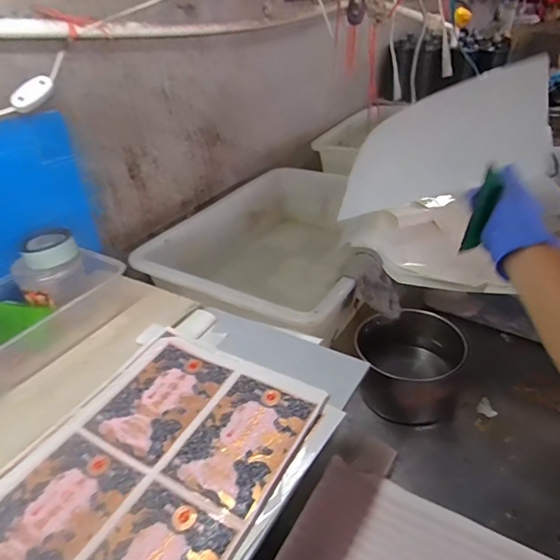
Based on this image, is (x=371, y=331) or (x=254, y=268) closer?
(x=371, y=331)

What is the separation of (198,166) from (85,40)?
0.308 meters

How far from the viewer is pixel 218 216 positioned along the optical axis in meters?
0.927

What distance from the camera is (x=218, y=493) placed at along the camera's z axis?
1.253 ft

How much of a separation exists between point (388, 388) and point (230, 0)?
0.749 metres

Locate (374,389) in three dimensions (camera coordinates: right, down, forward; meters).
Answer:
(0.126, 0.146, 0.583)

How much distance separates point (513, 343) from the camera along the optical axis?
0.685m

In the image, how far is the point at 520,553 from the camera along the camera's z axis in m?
0.426

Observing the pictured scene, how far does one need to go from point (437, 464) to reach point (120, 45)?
716mm

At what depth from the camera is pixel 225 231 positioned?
3.080 feet

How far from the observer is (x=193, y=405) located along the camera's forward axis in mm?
466

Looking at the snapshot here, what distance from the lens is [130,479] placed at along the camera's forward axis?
0.402 m

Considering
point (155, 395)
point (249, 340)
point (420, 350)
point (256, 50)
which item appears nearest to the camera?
point (155, 395)

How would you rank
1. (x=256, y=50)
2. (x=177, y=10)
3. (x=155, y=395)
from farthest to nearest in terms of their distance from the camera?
(x=256, y=50) > (x=177, y=10) > (x=155, y=395)

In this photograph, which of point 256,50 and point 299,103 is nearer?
point 256,50

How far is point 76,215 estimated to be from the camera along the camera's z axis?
648 mm

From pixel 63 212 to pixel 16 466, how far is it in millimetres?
358

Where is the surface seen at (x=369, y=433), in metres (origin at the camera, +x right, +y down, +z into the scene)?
(0.116, 0.199, 0.566)

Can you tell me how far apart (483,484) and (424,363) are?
0.177 m

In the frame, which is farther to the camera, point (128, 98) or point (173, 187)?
point (173, 187)

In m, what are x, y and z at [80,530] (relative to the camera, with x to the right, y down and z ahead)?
(-0.166, 0.209, 0.364)

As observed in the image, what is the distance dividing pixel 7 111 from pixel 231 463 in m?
0.487

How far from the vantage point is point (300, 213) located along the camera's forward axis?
1.033 metres
